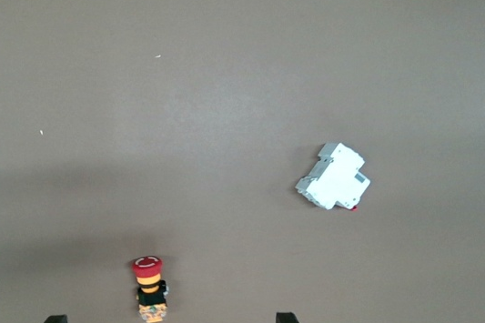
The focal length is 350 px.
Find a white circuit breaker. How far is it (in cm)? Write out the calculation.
Location: (334, 183)
Endpoints: (319, 206), (356, 153)
Size in the image = √((356 - 319)² + (206 - 153)²) = 65 px
Real size ≈ 8.1 cm
Depth = focal length · real size / size in the image = 350 · 8.1 / 65 = 43.6 cm
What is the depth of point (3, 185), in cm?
42.0
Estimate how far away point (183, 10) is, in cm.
42.1
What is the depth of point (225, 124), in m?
0.446
